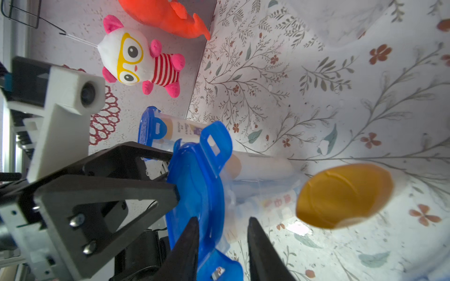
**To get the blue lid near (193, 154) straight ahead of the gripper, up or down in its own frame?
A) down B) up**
B)

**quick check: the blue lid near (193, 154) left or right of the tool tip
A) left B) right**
A)

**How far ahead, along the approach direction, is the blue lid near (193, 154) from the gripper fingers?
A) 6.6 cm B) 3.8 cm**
B)

